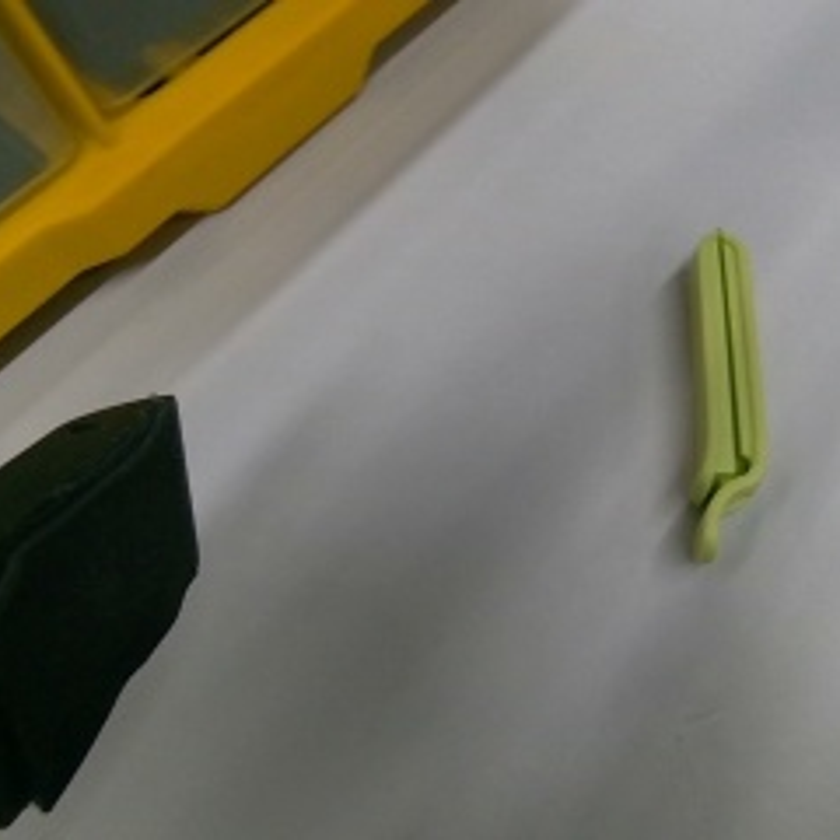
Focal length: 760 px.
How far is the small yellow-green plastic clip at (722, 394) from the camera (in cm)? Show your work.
Real span ~ 1.2 cm
Edges: (695, 395), (765, 394)
Apparent span = sqrt((765 - 695)**2 + (395 - 394)**2) = 70 px
Distance = focal length * real span / apparent span = 760 * 1.2 / 70 = 13.0 cm
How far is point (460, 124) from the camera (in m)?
0.191
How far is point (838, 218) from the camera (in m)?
0.169
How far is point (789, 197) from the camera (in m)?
0.173
